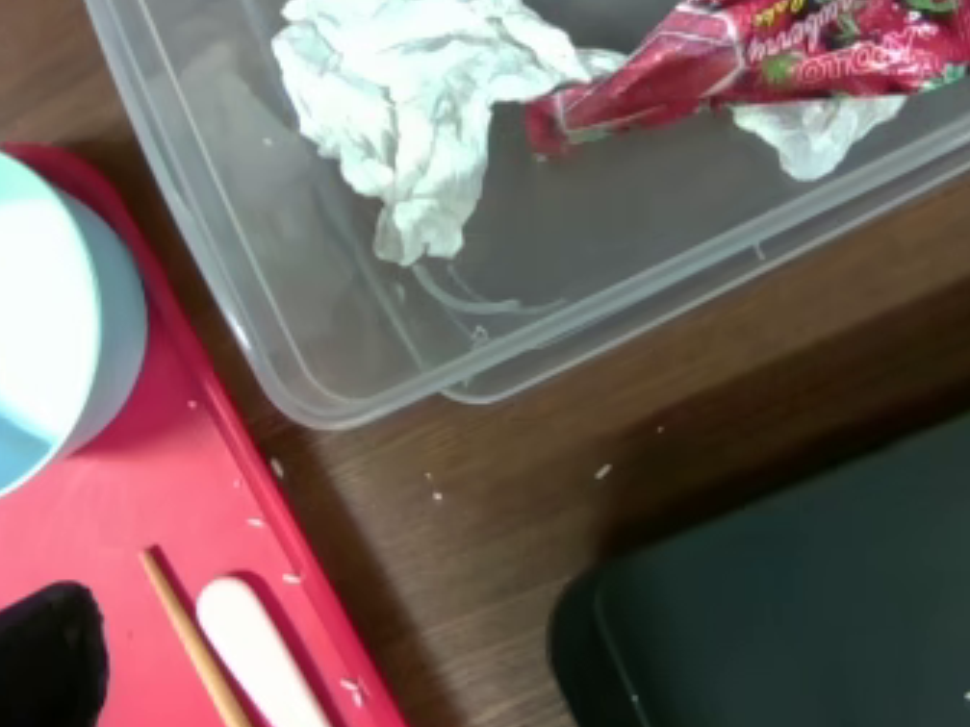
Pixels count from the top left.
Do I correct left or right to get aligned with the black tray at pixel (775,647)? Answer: right
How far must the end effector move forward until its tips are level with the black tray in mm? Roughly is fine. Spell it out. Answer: one hundred fifty-three millimetres
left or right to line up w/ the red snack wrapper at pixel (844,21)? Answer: right
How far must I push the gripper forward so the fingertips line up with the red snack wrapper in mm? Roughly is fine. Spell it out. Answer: two hundred seven millimetres
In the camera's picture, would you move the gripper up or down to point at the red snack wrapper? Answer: up
